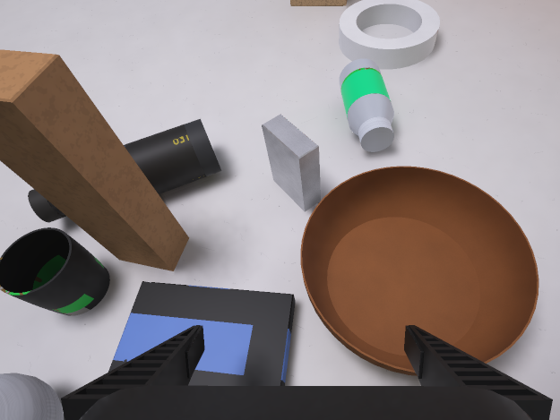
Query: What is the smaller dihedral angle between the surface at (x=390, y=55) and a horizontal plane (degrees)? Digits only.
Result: 90
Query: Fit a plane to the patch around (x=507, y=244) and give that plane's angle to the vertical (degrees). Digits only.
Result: 11
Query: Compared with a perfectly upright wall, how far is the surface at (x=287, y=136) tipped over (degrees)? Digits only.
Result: 90
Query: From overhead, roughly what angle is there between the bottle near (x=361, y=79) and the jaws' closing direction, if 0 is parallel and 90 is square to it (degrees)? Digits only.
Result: 85
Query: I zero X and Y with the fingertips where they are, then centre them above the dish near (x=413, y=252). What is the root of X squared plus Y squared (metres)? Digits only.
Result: 0.090
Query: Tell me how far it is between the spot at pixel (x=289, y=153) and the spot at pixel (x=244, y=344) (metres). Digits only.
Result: 0.137
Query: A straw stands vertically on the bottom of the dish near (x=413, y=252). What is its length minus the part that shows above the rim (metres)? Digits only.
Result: 0.043
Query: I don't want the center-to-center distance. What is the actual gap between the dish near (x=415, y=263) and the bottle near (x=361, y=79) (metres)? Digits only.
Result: 0.056
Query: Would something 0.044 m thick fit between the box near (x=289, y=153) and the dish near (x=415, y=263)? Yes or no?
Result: no
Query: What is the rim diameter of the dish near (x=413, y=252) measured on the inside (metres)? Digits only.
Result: 0.143
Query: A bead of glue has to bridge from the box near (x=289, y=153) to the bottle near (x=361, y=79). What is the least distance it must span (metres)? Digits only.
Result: 0.060
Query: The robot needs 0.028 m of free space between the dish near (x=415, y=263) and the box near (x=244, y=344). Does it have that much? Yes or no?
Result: no
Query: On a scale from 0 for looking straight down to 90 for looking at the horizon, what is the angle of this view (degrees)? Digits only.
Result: 35
